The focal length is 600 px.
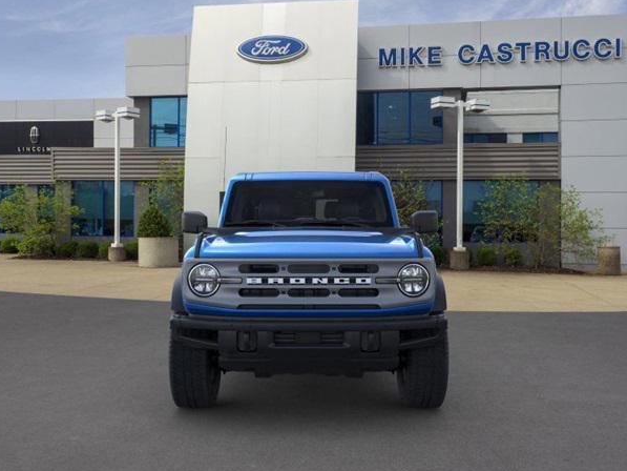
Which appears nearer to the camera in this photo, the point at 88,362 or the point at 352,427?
the point at 352,427

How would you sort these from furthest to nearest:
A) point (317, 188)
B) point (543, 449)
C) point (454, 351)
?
point (454, 351)
point (317, 188)
point (543, 449)

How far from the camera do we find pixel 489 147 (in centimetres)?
2212

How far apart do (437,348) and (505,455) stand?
2.92 feet

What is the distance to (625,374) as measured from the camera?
20.1ft

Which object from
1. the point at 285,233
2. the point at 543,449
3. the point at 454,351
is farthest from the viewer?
the point at 454,351

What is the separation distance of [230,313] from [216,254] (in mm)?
445

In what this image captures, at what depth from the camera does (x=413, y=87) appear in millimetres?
22742

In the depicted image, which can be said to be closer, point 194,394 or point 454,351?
point 194,394

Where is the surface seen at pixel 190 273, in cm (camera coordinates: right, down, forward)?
(-89, 28, 435)

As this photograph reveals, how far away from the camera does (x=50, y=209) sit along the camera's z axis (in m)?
24.5

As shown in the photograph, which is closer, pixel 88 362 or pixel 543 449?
pixel 543 449

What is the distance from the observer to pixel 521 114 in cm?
3126

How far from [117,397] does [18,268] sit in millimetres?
15587

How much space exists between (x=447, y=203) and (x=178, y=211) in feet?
33.7

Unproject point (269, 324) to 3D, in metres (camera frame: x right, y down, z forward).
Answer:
(-0.30, 0.61, 4.13)

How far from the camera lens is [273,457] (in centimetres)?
380

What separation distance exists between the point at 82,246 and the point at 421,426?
20.7 meters

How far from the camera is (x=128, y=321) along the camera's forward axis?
363 inches

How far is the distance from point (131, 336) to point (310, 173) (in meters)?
3.74

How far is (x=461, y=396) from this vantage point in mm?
5239

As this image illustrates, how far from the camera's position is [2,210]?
2360cm

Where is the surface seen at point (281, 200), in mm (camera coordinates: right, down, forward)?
(-295, -330, 5660)
